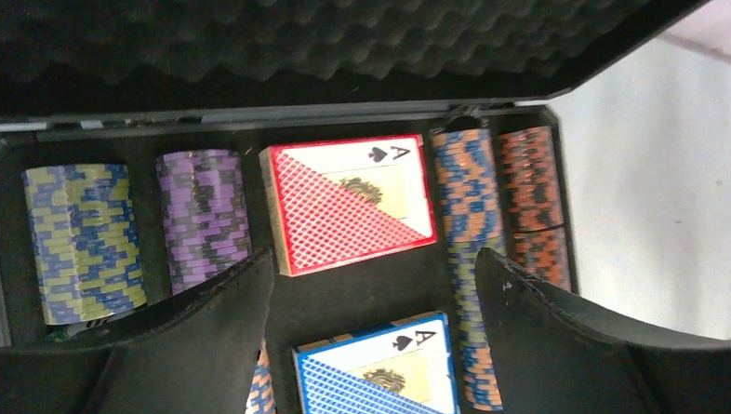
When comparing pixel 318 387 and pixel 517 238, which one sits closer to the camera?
pixel 318 387

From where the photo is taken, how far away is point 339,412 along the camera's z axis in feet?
0.697

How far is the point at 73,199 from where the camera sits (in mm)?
170

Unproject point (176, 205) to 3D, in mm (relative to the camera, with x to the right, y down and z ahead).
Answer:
(-87, -1, 186)

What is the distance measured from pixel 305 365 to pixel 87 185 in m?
0.131

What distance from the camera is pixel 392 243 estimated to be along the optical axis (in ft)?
0.741

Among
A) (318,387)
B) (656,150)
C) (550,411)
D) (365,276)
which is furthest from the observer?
(656,150)

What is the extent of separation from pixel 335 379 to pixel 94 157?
0.524ft

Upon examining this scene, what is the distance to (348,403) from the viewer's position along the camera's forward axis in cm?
21.4

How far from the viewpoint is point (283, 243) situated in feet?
0.667

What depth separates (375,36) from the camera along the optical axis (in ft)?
0.654

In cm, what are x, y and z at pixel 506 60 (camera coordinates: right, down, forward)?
(8.9, -9.2, 24.8)

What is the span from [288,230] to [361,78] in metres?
0.094

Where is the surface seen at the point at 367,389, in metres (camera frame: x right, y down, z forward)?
(0.001, 0.100, 0.218)

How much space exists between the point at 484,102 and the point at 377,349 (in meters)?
0.167

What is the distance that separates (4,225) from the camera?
17.4cm

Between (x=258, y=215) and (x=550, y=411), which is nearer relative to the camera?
(x=550, y=411)

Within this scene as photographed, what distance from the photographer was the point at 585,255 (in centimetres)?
36.1

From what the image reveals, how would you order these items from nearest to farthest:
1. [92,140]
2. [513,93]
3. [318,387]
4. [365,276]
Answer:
[92,140]
[318,387]
[365,276]
[513,93]

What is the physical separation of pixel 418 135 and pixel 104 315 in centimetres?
18.0

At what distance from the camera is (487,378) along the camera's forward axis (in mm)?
241

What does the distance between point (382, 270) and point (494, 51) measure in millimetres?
145

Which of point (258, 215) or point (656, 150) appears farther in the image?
point (656, 150)
